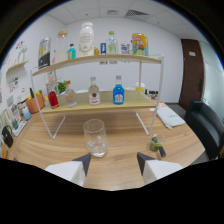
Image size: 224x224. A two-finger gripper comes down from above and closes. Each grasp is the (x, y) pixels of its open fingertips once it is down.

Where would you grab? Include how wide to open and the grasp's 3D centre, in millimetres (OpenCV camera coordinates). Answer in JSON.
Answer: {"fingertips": [[81, 135], [108, 131]], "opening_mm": 84, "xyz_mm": [-52, 64, 257]}

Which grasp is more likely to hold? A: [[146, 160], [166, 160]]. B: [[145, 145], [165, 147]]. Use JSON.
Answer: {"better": "B", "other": "off_balance"}

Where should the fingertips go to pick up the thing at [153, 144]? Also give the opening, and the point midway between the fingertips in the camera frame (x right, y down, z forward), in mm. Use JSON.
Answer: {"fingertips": [[146, 147], [165, 145]], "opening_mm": 88, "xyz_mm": [177, 134, 298]}

